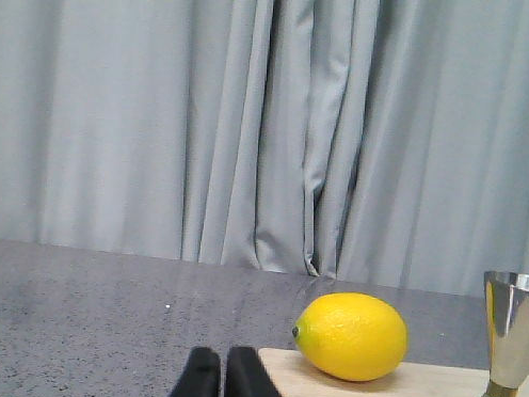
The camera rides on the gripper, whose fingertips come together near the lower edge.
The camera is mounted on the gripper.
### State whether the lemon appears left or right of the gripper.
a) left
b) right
b

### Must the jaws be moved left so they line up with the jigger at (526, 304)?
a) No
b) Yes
a

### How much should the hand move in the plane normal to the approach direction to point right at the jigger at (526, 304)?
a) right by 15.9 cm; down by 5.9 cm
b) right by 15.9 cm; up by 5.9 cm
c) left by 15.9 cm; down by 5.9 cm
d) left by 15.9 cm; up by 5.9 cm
a

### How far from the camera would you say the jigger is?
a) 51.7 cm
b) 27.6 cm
b

